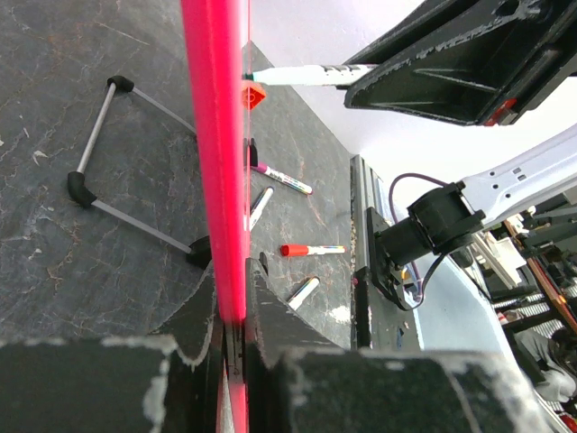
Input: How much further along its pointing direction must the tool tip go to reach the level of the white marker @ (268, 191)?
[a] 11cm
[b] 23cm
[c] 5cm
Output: [b] 23cm
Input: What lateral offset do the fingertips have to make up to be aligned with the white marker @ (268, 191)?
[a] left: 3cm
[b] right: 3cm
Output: [b] right: 3cm
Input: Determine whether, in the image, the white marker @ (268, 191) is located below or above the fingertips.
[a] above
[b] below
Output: [a] above
